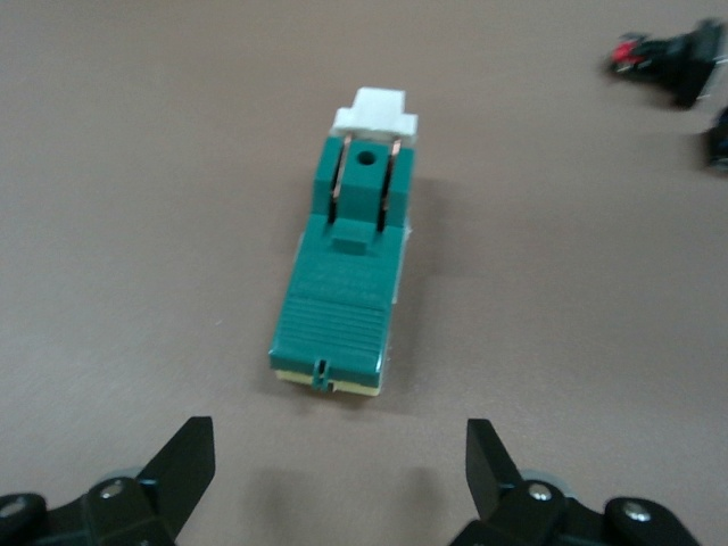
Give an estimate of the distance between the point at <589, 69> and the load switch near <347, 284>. 260 mm
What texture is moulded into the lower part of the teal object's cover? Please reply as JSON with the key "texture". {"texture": "parallel horizontal ridges"}
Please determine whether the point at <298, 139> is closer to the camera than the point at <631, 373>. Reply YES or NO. NO
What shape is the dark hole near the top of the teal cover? Round
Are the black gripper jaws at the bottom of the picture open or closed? The gripper jaws are open, with a wide gap between them.
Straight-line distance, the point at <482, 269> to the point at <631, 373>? 81 mm
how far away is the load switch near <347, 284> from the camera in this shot 180 mm
